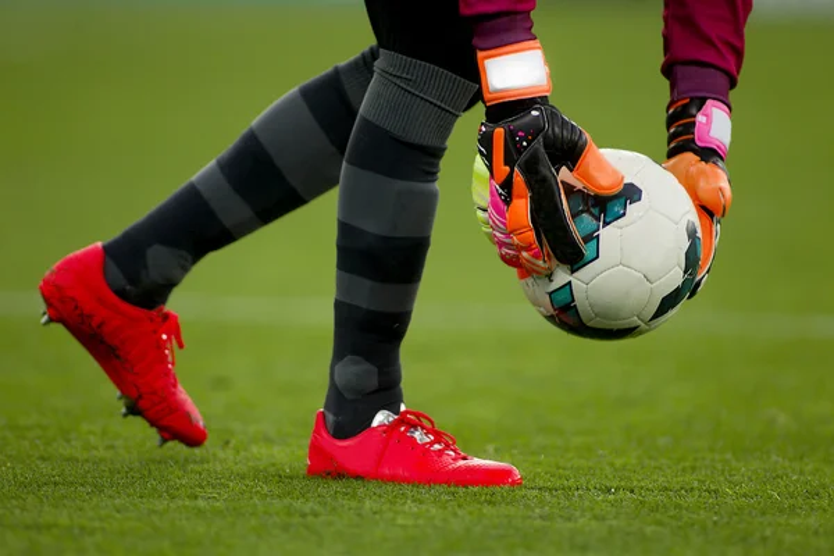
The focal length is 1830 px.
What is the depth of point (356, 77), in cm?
239.1
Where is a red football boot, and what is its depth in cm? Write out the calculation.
Pixel: (402, 455)
Endpoints: (310, 444), (516, 469)
Span in the image = sqrt((516 - 310)^2 + (469 - 444)^2) = 208 px
Real span: about 25.1 cm
Distance from the camera = focal length * real span / span in the image = 1830 * 25.1 / 208 = 220.8 cm
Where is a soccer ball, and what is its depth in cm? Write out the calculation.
Pixel: (624, 256)
Endpoints: (577, 335), (673, 175)
Span in the image = sqrt((673 - 577)^2 + (335 - 175)^2) = 187 px
Real span: about 21.5 cm
Distance from the camera = focal length * real span / span in the image = 1830 * 21.5 / 187 = 210.4 cm
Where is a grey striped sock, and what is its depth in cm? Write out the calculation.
Pixel: (385, 230)
Endpoints: (349, 435), (416, 60)
Span in the image = sqrt((416 - 349)^2 + (435 - 60)^2) = 381 px
Real span: about 46.2 cm
Distance from the camera = focal length * real span / span in the image = 1830 * 46.2 / 381 = 221.9 cm
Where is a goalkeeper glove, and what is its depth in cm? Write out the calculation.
Pixel: (531, 163)
Endpoints: (512, 46), (548, 271)
Span in the image = sqrt((548 - 512)^2 + (271 - 46)^2) = 228 px
Real span: about 24.7 cm
Distance from the camera = focal length * real span / span in the image = 1830 * 24.7 / 228 = 198.2 cm
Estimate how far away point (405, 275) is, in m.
2.239
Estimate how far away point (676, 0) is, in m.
2.227
